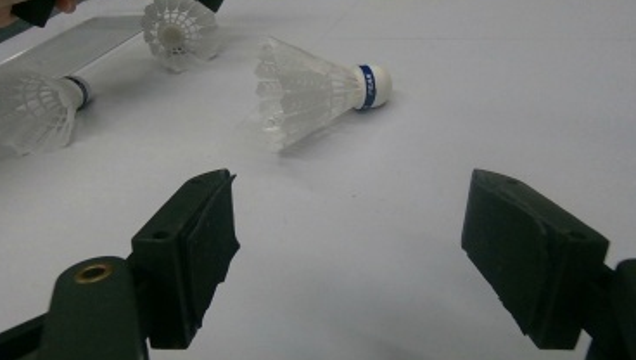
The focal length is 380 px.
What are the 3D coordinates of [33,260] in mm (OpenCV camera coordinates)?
(-145, 41, 190)

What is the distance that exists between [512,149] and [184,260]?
17.2 cm

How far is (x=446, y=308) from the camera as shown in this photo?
133mm

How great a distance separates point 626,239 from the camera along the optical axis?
0.141 metres

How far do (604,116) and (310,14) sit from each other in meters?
0.278

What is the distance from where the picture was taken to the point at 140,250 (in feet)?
0.219

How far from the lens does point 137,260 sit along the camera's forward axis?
67 millimetres

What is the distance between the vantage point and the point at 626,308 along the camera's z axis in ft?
0.191

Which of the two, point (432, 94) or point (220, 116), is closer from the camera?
point (432, 94)

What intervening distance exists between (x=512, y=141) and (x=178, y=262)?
180mm

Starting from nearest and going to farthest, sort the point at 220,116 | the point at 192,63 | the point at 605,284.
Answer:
the point at 605,284 < the point at 220,116 < the point at 192,63

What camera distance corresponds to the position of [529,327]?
74mm

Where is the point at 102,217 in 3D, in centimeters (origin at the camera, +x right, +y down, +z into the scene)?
(-11.8, 2.1, 20.6)

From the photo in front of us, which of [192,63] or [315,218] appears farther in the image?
[192,63]

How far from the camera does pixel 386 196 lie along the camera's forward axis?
0.179m

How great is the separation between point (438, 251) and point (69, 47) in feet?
1.602

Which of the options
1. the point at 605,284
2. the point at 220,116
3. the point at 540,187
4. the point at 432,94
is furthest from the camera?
the point at 220,116

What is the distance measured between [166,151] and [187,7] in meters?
0.157

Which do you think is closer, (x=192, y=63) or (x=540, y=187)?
(x=540, y=187)

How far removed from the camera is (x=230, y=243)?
97 millimetres

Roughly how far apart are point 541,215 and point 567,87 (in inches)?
7.34

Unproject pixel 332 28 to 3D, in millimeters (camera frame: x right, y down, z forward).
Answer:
(13, -138, 345)

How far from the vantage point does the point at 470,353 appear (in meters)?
0.121
